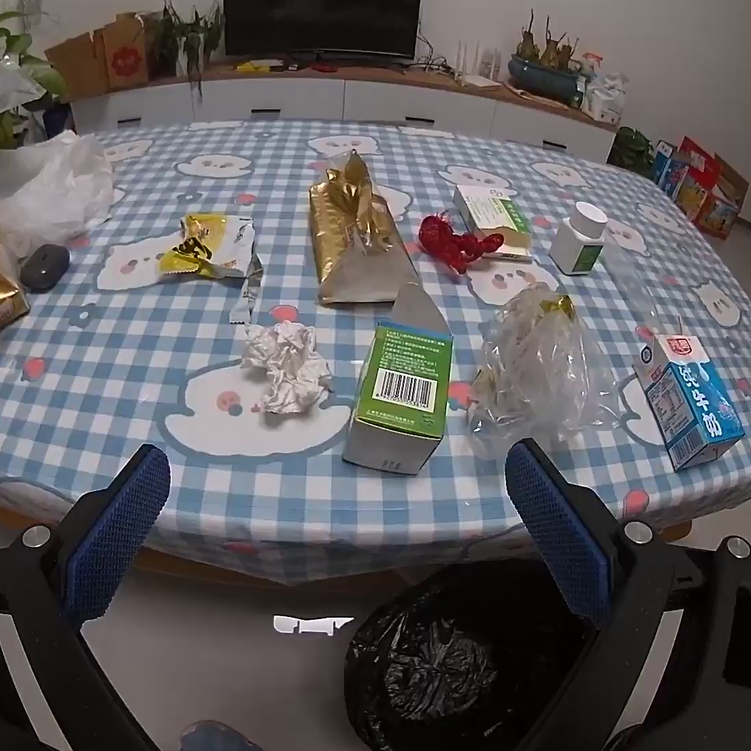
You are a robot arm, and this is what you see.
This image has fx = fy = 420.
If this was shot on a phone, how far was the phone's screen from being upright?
Approximately 53 degrees.

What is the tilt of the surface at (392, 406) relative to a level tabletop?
Approximately 2 degrees.

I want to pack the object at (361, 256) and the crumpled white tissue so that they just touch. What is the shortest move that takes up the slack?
Approximately 2 inches.

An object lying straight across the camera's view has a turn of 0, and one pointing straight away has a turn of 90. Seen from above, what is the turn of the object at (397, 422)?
Approximately 79 degrees.

